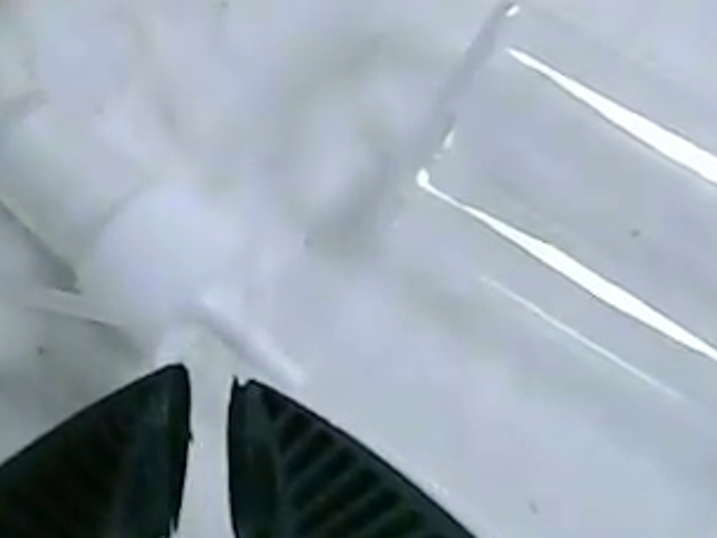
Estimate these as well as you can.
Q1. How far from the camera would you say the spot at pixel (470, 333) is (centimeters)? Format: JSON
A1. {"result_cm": 18.3}

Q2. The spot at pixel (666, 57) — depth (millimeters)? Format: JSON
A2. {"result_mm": 209}

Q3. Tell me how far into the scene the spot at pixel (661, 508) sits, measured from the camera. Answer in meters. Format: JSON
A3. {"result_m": 0.182}

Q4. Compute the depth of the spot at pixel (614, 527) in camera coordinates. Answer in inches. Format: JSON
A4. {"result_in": 7.0}

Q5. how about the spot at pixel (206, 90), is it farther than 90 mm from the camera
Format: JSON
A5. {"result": true}

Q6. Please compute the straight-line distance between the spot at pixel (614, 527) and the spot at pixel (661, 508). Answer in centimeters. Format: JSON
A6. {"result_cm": 0.9}

